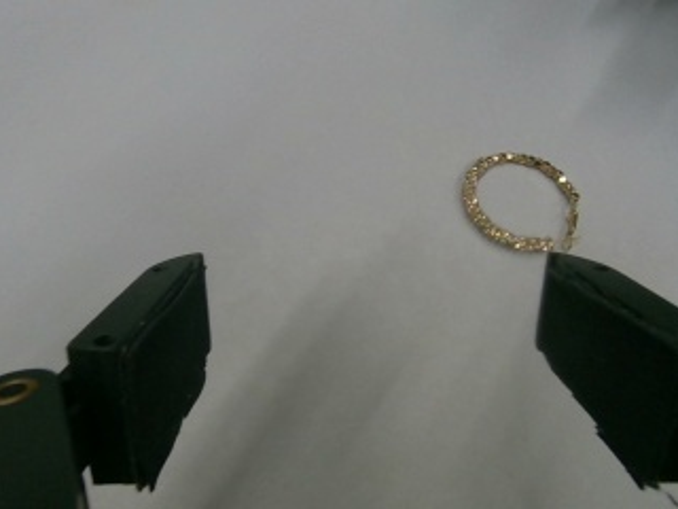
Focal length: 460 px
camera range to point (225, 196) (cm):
17
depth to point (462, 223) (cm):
17
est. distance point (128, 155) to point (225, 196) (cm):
4
